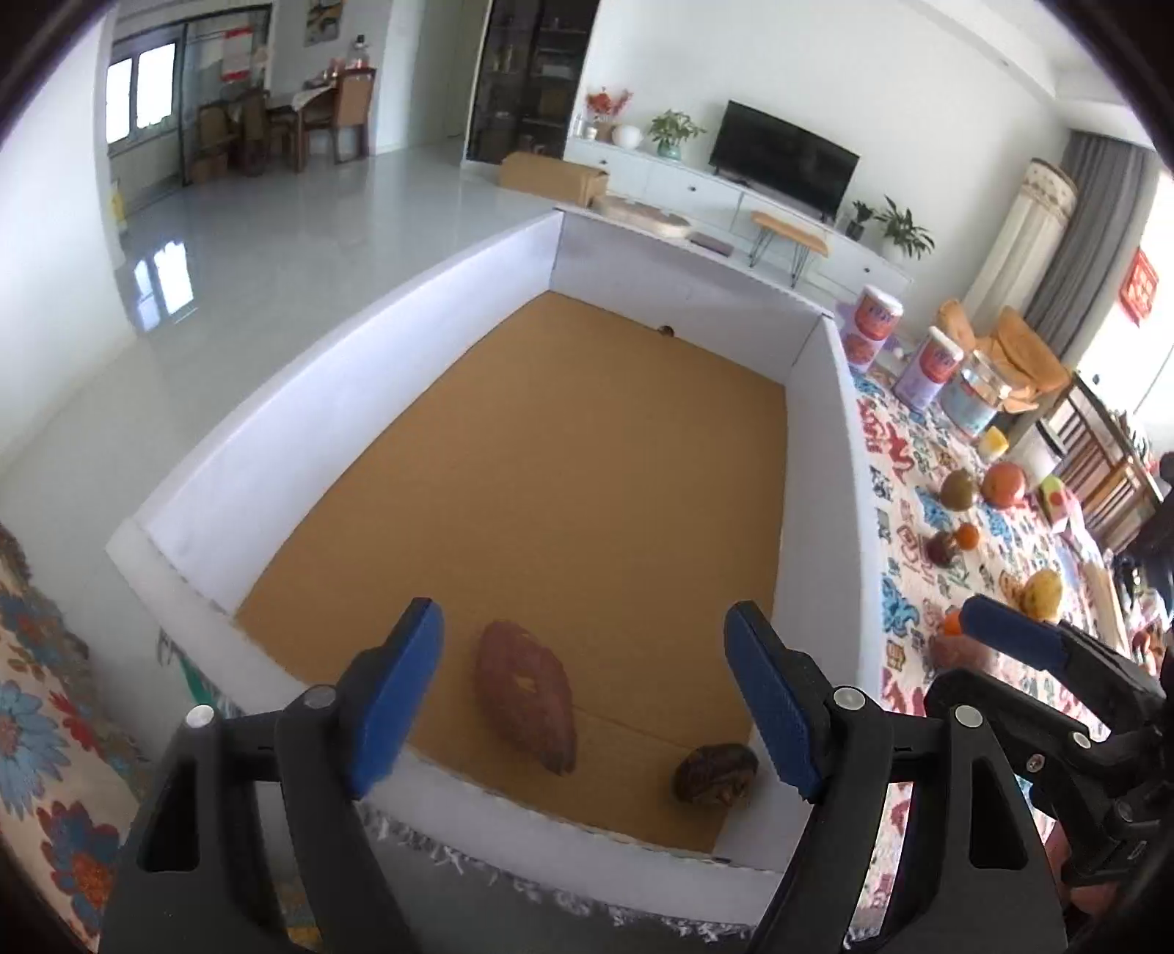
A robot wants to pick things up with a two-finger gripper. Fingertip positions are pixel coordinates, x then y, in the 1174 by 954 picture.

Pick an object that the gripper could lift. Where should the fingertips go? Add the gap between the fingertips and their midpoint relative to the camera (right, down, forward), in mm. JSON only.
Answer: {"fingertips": [[927, 532], [950, 572]], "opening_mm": 49, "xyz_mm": [349, 65, 336]}

